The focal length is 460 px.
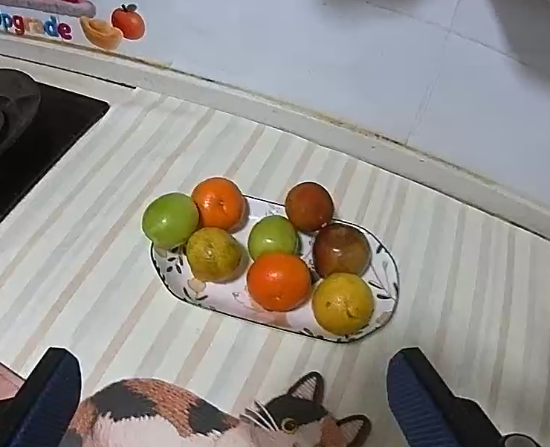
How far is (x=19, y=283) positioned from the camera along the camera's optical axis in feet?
1.51

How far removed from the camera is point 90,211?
53.5cm

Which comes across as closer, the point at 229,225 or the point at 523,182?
the point at 229,225

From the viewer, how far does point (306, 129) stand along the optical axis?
64.7 centimetres

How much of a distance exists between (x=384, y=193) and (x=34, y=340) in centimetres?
47.7

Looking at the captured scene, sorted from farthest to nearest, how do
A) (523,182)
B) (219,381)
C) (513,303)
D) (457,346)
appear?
1. (523,182)
2. (513,303)
3. (457,346)
4. (219,381)

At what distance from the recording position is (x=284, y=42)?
0.57 metres

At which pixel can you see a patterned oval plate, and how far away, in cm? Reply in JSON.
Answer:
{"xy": [169, 277], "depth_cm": 47.1}

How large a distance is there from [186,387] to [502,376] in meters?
0.36

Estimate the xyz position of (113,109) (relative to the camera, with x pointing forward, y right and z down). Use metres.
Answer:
(0.656, -0.246, -0.176)

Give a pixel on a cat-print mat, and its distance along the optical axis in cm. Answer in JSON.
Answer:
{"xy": [214, 436], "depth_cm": 39.5}

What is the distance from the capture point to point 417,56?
51.2cm

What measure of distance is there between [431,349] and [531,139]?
299 mm

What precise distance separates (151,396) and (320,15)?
1.544ft

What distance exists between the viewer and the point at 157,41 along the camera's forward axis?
63.1 cm

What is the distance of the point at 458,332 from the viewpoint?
49.8cm

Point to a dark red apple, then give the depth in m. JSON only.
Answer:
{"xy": [340, 248], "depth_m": 0.472}

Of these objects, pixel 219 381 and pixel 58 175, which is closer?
pixel 219 381

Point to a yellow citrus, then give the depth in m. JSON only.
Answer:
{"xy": [343, 303], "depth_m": 0.430}

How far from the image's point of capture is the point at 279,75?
0.61 m

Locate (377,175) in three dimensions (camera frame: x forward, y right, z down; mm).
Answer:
(635, 147, -67)

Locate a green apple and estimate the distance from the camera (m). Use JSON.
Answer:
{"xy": [169, 218], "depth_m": 0.456}
